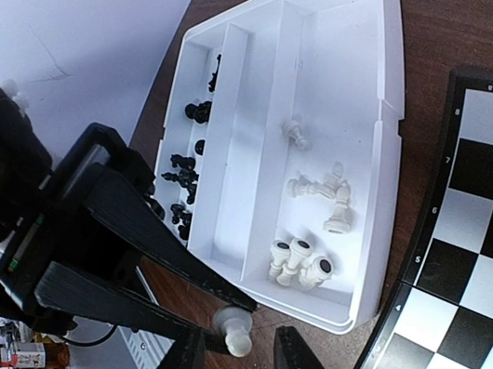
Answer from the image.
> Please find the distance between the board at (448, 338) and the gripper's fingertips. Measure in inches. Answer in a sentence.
The distance separating the board at (448, 338) from the fingertips is 6 inches.
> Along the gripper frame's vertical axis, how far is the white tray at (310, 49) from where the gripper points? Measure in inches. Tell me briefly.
It's 3 inches up in the gripper's frame.
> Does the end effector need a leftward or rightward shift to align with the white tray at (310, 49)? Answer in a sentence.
The side of the gripper that the white tray at (310, 49) is on is the right.
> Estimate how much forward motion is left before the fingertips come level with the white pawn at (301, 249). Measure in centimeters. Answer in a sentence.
Counting only the direction the gripper points, the white pawn at (301, 249) is ahead of the jaw tips by 12 centimeters.
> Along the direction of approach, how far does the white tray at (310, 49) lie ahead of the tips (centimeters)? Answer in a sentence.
The forward distance from the fingertips along the approach axis to the white tray at (310, 49) is 24 centimeters.
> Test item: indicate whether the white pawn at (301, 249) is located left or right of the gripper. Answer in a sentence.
The white pawn at (301, 249) is positioned to the gripper's right.
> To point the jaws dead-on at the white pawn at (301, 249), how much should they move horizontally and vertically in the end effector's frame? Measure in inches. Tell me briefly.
You'd move 2 inches right and 2 inches down.
